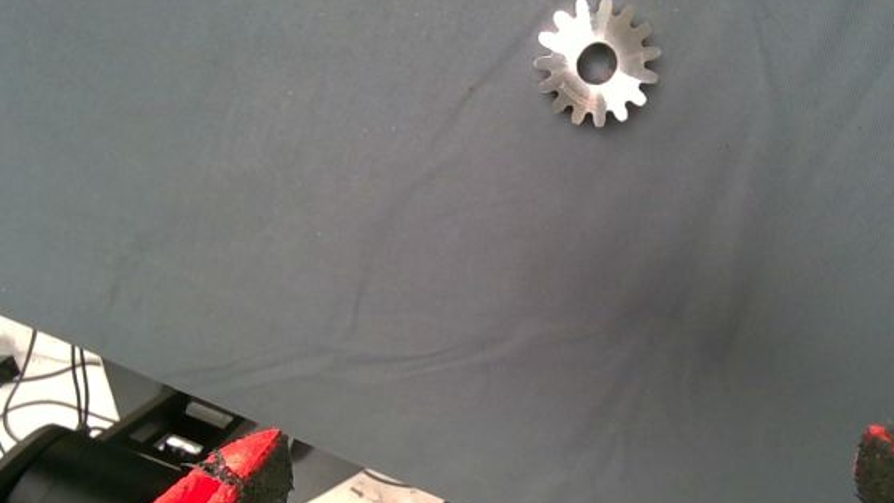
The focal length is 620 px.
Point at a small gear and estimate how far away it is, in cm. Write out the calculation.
Pixel: (588, 32)
Endpoints: (548, 92), (650, 29)
Size in pixels = sqrt((650 - 548)^2 + (92 - 29)^2) = 120 px
Actual size: about 5.1 cm
Depth = focal length * actual size / size in pixels = 620 * 5.1 / 120 = 26.4 cm
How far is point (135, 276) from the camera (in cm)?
32.0
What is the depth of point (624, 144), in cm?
29.4
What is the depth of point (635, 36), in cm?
26.4
